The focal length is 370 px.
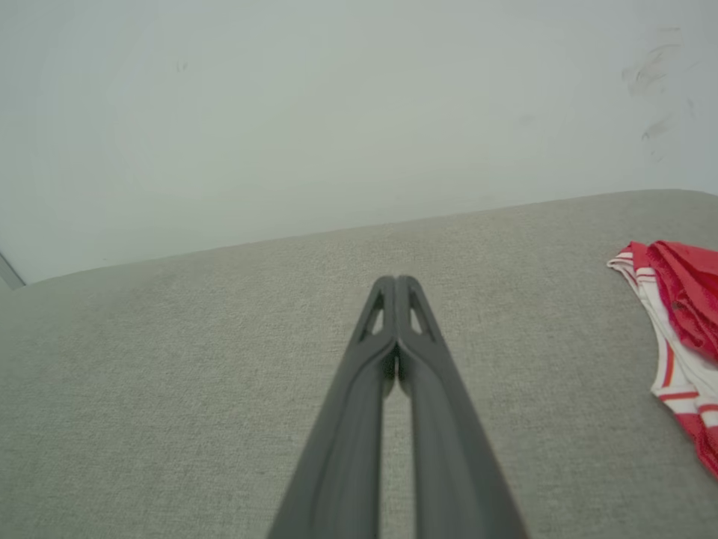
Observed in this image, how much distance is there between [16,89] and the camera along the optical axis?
27.29 inches

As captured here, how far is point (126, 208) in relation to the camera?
793 millimetres

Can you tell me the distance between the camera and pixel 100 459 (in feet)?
0.84

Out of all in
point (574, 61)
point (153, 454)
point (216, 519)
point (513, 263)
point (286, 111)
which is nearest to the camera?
point (216, 519)

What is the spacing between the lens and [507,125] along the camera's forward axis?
0.58 metres

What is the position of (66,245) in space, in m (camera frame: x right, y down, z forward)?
(-0.675, -0.055, 0.879)

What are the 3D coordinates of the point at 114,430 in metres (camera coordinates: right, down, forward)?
(-0.177, 0.116, 0.274)

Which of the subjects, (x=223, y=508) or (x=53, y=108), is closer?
(x=223, y=508)

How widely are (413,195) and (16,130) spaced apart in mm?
793

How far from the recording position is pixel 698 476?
0.518ft

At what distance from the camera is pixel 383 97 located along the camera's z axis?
59.3 centimetres

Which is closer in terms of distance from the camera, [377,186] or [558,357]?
[558,357]

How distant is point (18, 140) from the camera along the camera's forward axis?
2.466 ft

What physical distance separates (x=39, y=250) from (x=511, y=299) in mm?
1078

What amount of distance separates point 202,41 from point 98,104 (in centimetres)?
24.8

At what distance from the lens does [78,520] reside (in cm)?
22.2

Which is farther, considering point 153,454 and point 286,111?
point 286,111

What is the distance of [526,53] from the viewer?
0.53 meters

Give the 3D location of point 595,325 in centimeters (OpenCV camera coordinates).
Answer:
(16.9, 4.0, 24.6)

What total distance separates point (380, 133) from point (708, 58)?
521 mm

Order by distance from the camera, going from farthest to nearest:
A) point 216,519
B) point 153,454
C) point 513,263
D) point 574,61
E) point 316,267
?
1. point 574,61
2. point 316,267
3. point 513,263
4. point 153,454
5. point 216,519

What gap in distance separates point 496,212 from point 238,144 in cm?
47.9

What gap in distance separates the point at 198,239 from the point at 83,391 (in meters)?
0.52
